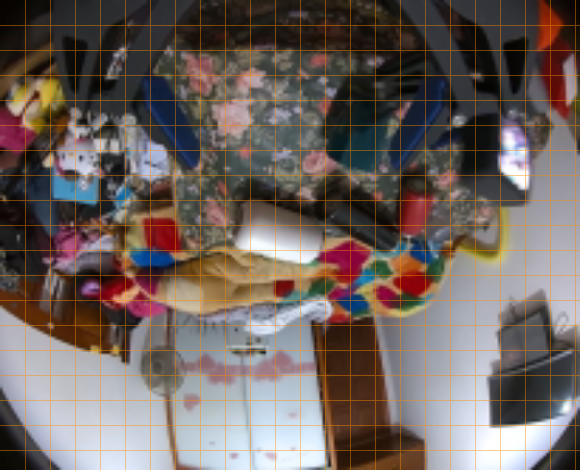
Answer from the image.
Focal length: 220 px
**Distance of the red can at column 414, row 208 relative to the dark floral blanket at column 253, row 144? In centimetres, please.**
27.6 centimeters.

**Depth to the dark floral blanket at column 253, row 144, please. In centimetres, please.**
28.2 centimeters.

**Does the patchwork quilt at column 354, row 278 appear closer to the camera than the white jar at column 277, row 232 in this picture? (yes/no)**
No.

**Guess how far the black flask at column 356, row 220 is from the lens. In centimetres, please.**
34.4 centimeters.

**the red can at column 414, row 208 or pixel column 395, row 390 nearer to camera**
The red can at column 414, row 208.

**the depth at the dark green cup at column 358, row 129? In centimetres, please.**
21.6 centimeters.

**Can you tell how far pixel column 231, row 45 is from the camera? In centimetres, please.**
17.6 centimeters.

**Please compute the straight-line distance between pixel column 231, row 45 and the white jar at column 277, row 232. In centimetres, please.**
26.0 centimeters.

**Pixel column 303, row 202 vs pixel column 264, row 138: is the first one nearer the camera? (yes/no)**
No.

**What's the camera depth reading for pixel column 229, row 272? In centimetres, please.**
65.4 centimeters.

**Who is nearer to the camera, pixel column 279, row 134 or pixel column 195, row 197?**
Pixel column 279, row 134.

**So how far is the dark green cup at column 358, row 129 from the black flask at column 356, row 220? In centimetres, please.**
16.0 centimeters.

